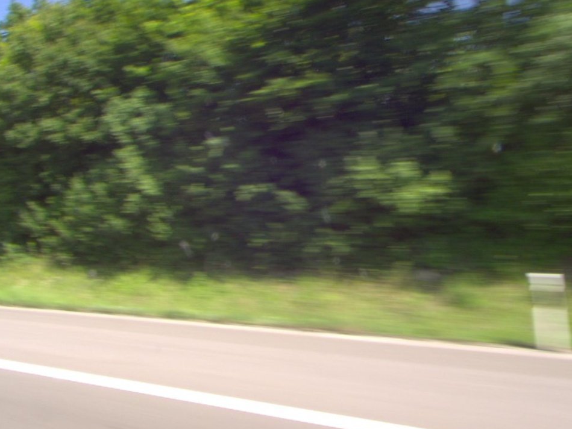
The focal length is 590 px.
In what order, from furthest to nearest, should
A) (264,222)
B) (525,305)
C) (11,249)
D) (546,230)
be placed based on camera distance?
(11,249)
(264,222)
(546,230)
(525,305)

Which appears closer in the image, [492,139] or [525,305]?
[525,305]

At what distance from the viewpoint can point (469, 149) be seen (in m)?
13.2

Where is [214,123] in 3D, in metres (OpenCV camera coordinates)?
(-2.13, -2.56, 17.53)

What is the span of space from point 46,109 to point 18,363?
48.8 ft

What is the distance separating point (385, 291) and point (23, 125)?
56.7 ft

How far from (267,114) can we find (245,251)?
3.57m

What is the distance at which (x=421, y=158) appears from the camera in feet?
44.7

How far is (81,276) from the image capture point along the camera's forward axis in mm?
18247

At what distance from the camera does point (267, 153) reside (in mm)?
16403

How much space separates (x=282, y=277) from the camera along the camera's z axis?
1498 centimetres

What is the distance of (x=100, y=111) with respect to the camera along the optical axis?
2012cm

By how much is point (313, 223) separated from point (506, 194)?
14.4 feet

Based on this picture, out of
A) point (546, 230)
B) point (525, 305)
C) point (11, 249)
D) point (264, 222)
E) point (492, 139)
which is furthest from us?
point (11, 249)

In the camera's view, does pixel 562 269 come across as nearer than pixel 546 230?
Yes

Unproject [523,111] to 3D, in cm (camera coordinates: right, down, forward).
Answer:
(499, -207, 1264)

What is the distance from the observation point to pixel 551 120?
13018 millimetres

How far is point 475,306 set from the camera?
11.8 metres

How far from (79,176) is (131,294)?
7434 millimetres

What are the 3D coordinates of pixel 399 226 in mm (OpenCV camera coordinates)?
(2590, 270, 13566)

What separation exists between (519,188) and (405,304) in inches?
131

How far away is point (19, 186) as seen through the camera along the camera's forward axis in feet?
70.0

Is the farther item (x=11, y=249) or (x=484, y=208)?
(x=11, y=249)
